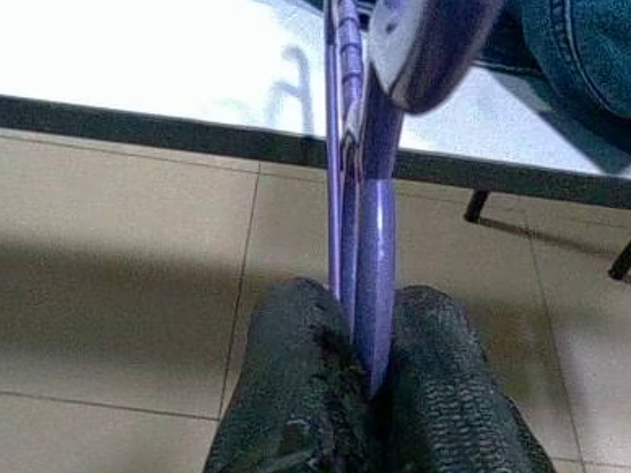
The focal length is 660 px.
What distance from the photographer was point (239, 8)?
12.46 inches

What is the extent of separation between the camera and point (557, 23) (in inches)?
10.52

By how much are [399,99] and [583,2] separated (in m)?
0.233

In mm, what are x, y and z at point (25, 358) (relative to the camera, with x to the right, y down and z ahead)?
(-432, 182, 959)

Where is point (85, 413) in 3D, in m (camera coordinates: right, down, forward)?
(-0.325, 0.251, 0.908)

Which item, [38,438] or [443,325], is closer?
[443,325]

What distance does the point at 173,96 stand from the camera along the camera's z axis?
0.265m

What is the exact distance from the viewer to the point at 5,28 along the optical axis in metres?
0.281

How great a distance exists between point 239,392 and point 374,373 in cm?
1.5

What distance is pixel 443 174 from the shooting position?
27.0cm

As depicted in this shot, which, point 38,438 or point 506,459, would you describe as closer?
point 506,459

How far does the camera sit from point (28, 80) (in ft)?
0.851

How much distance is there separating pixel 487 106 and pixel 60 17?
19.2 centimetres

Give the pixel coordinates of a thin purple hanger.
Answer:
(363, 216)

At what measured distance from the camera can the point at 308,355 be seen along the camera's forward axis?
68 mm

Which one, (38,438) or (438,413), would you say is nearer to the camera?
(438,413)

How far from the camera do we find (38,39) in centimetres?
27.9
